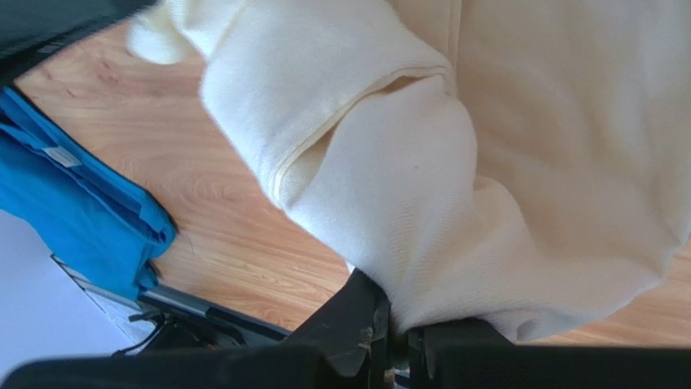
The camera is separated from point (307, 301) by 17.4 inches.
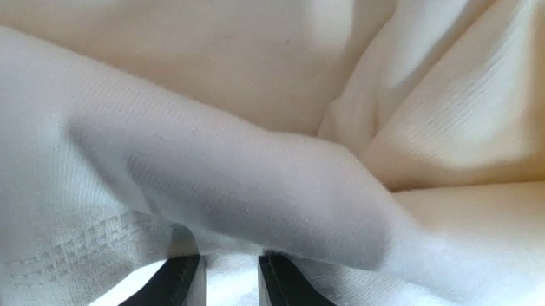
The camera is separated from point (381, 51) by 4.2 inches.
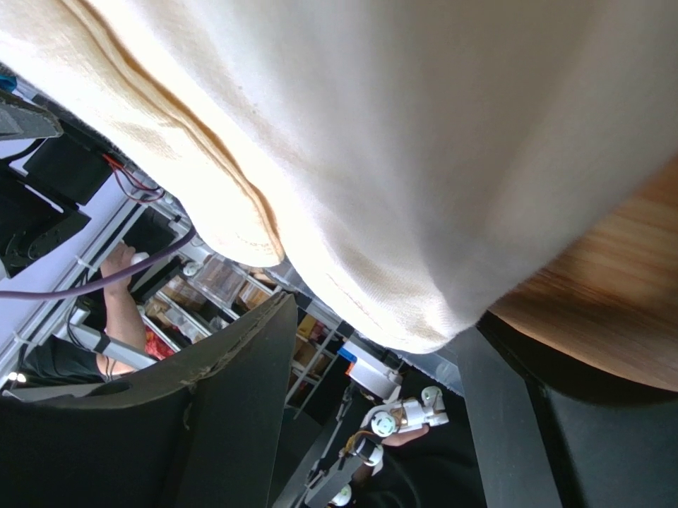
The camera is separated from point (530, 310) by 4.4 inches.
